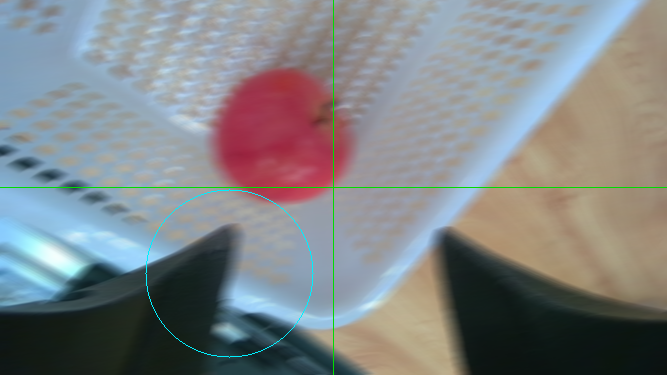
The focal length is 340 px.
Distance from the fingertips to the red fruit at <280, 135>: 7 cm.
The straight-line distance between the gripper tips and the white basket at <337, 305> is 7 cm.
